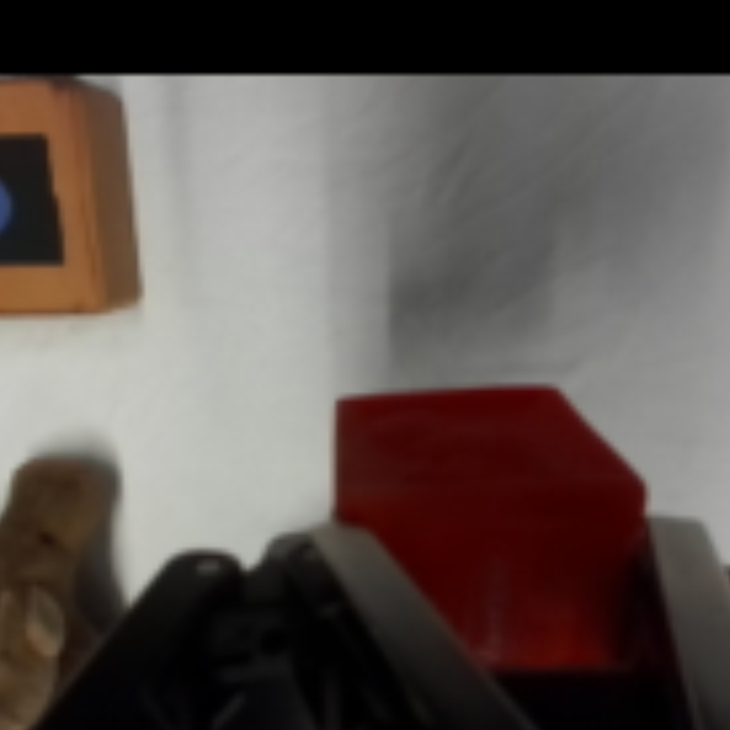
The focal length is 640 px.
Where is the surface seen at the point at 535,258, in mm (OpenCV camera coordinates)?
(69, -43, 272)

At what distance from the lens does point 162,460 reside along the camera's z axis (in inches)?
11.73

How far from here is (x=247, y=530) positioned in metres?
0.299

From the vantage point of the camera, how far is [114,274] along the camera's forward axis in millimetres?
262

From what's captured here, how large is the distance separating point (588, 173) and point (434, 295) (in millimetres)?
75

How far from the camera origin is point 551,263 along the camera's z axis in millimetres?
272

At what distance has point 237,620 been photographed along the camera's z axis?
0.327ft

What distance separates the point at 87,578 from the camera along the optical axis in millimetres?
310

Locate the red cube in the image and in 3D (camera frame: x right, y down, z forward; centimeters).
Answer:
(498, 530), at (2.4, 3.0, 11.8)

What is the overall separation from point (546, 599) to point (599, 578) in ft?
0.034

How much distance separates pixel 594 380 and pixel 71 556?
0.780ft

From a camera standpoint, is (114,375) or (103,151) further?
(114,375)

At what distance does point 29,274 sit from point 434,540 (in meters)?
0.209

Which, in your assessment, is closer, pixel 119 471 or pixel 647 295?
pixel 647 295

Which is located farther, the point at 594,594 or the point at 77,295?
the point at 77,295

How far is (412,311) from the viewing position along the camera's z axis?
0.913 feet

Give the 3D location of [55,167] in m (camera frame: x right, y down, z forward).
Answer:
(-0.117, -0.074, 0.244)

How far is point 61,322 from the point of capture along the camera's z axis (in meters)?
0.291
